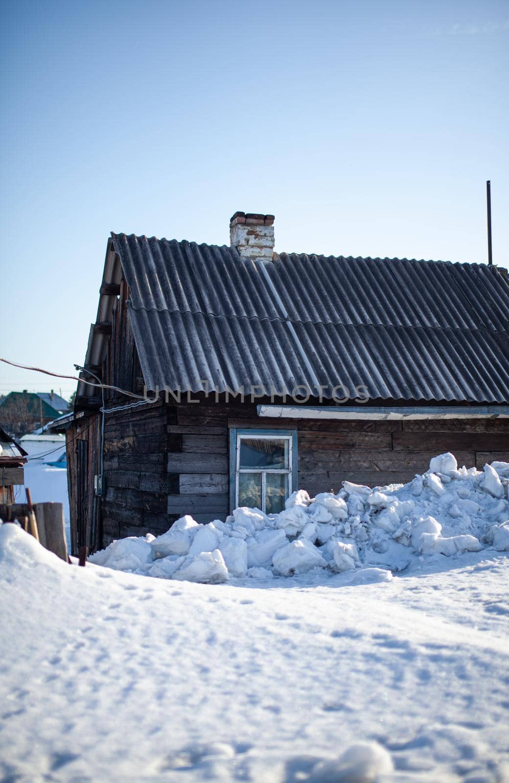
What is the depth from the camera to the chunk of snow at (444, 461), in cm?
800.0
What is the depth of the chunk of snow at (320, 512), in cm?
725.2
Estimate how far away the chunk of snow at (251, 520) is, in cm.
734.4
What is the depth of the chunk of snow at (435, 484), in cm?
755.5
